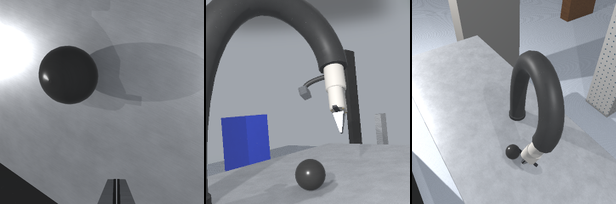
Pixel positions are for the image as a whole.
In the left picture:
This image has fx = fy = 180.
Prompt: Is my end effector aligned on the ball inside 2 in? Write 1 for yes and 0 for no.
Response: 0

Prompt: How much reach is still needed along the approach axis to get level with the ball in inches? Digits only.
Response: 2.5

